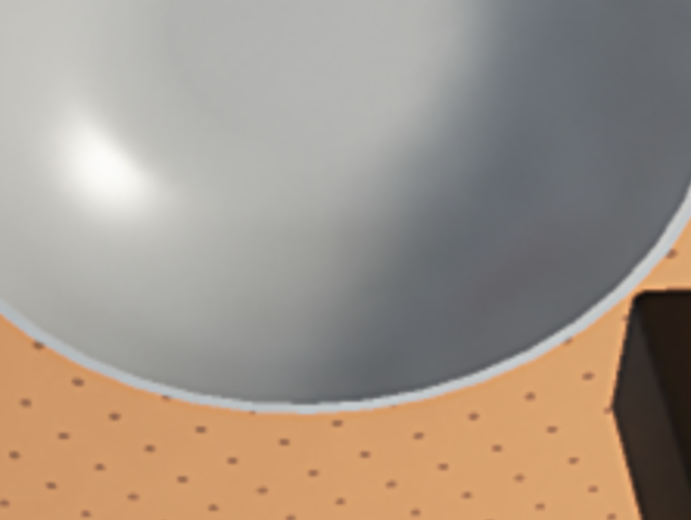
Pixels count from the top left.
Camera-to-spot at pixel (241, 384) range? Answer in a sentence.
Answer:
From the lens, the spot at pixel (241, 384) is about 24.1 centimetres away.
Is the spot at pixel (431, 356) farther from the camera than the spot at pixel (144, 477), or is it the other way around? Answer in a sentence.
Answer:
As for the spot at pixel (431, 356) and the spot at pixel (144, 477), the farther away is the spot at pixel (144, 477).
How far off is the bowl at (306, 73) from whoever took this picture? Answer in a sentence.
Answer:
The distance between the lens and the bowl at (306, 73) is 22.5 centimetres.
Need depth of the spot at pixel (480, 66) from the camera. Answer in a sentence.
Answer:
In this image, the depth of the spot at pixel (480, 66) is roughly 22.6 centimetres.
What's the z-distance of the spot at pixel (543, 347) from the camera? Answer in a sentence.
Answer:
The distance between the lens and the spot at pixel (543, 347) is 23.2 centimetres.
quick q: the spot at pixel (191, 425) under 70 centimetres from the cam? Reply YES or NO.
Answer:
YES.
